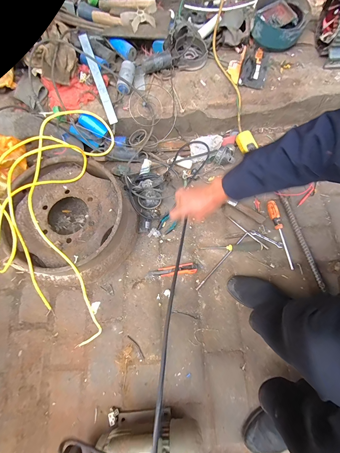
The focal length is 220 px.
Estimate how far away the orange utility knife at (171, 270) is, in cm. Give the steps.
Edge pixels: (147, 276), (198, 267)
Actual span across the line of sight ≈ 17.9 cm
Span in the image = √((198 − 147)² + (276 − 267)²) = 52 px
Depth = focal length × actual span / span in the image = 220 × 17.9 / 52 = 75.7 cm
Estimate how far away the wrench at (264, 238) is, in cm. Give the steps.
Edge pixels: (250, 231), (283, 247)
Actual span across the line of sight ≈ 13.0 cm
Span in the image = √((283 − 250)² + (247 − 231)²) = 37 px
Depth = focal length × actual span / span in the image = 220 × 13.0 / 37 = 77.3 cm
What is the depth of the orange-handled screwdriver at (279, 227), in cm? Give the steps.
Edge pixels: (269, 200), (292, 270)
Actual span across the line of sight ≈ 25.9 cm
Span in the image = √((292 − 269)² + (270 − 200)²) = 74 px
Depth = focal length × actual span / span in the image = 220 × 25.9 / 74 = 77.0 cm
